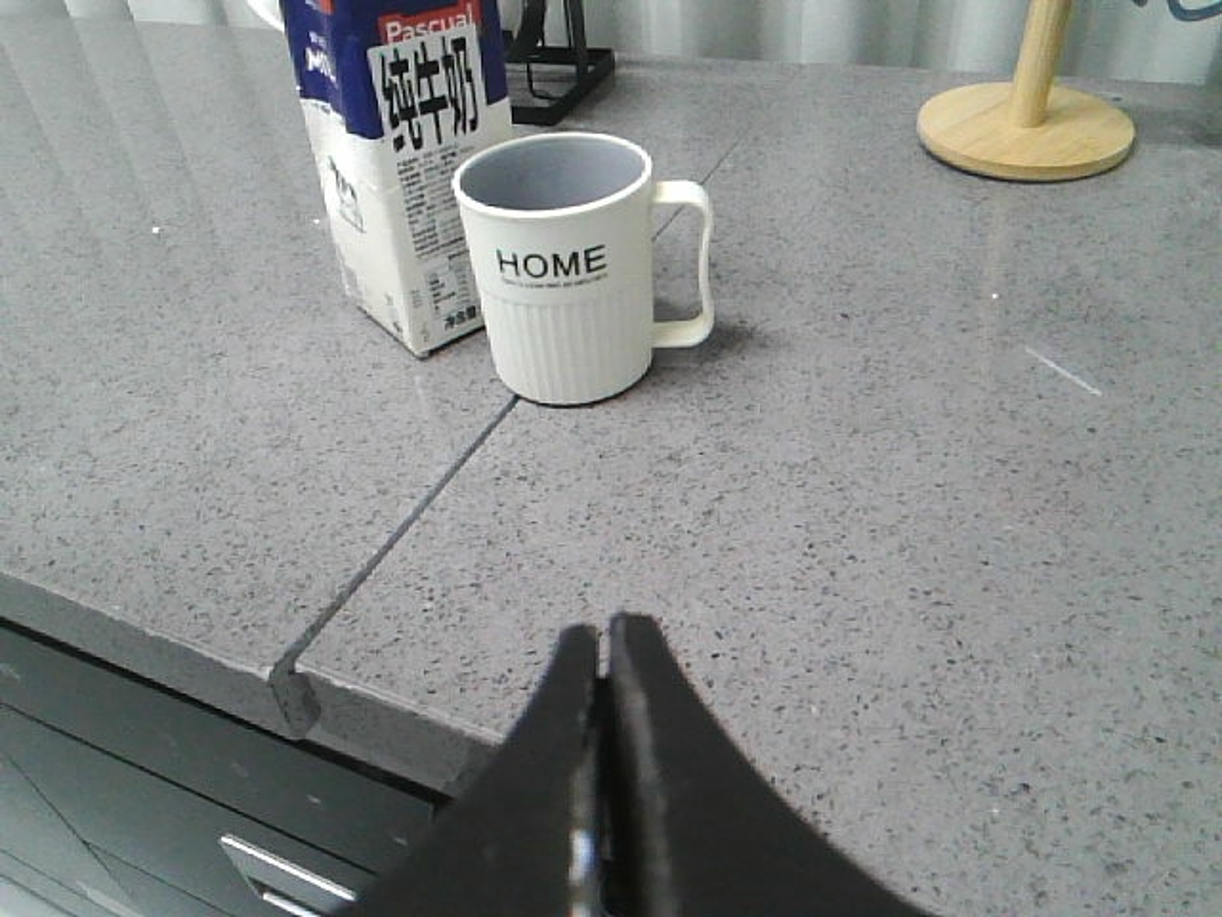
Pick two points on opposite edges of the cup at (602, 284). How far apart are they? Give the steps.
Physical span ≈ 11.4 cm
Edge pixels: (567, 133), (626, 387)
Span in the image = √((626 - 567)² + (387 - 133)²) = 261 px
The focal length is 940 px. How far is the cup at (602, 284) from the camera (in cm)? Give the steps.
Depth = focal length × physical span / span in the image = 940 × 11.4 / 261 = 41.1 cm
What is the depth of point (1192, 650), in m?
0.300
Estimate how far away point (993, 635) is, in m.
0.310
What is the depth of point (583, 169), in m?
0.419
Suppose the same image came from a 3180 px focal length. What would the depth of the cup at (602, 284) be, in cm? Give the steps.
Depth = focal length × physical span / span in the image = 3180 × 11.4 / 261 = 138.9 cm
